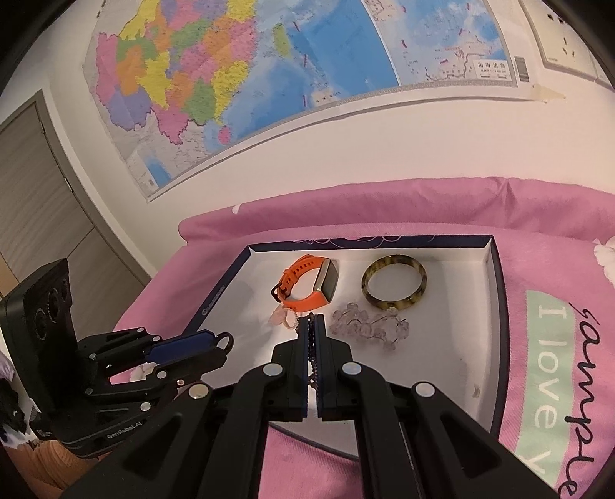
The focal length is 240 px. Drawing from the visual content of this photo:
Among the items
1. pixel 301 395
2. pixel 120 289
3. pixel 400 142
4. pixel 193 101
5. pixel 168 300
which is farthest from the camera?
pixel 120 289

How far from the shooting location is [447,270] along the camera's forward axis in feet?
0.626

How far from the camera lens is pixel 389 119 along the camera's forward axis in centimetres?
21.6

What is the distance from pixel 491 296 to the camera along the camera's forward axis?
150 mm

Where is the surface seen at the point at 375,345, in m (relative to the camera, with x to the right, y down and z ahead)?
(0.053, 0.063, 0.174)

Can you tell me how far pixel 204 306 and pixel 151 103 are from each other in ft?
1.442

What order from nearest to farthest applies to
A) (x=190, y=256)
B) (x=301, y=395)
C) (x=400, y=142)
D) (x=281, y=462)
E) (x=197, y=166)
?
(x=301, y=395) < (x=281, y=462) < (x=400, y=142) < (x=197, y=166) < (x=190, y=256)

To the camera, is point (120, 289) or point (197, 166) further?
point (120, 289)

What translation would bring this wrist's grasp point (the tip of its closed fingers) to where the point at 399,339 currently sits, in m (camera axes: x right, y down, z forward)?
(0.068, 0.021, 0.037)

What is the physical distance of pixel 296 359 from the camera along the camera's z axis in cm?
8.6

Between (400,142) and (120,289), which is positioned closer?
(400,142)

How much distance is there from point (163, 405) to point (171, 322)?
9.72 inches

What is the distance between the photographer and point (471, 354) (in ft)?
0.433

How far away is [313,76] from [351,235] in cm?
19.5

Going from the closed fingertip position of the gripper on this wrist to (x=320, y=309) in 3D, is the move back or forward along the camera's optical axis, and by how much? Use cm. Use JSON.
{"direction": "forward", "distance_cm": 9.4}

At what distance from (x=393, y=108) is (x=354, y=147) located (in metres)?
0.073

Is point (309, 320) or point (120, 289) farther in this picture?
point (120, 289)

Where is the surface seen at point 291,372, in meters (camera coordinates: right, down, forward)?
(-0.006, 0.039, 0.079)

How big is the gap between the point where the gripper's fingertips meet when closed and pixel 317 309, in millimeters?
97

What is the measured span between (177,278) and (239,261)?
0.198 meters

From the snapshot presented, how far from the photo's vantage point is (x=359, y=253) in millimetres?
241

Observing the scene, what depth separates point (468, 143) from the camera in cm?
18.7

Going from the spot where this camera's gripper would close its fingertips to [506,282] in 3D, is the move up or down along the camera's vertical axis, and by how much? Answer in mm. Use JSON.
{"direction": "up", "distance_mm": 22}

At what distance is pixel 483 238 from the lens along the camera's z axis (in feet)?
0.539

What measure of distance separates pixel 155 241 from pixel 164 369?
0.968 metres

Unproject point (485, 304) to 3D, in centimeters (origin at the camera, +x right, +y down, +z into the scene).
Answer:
(14.5, 3.2, 15.2)

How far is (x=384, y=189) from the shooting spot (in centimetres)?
27.0
